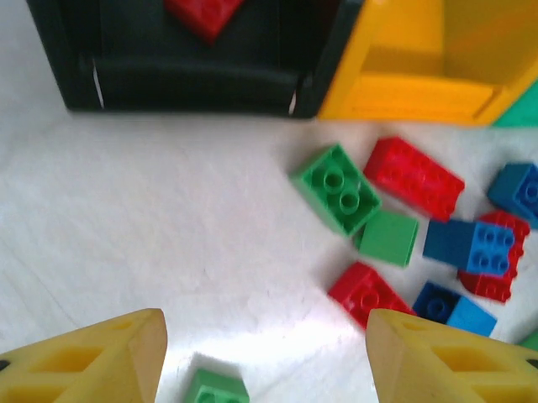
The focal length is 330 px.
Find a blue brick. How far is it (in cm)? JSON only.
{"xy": [441, 306], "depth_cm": 22.6}
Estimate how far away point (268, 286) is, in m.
0.209
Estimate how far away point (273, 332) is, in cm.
21.2
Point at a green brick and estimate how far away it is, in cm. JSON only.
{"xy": [331, 184], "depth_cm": 19.7}
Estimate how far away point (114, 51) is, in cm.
17.3
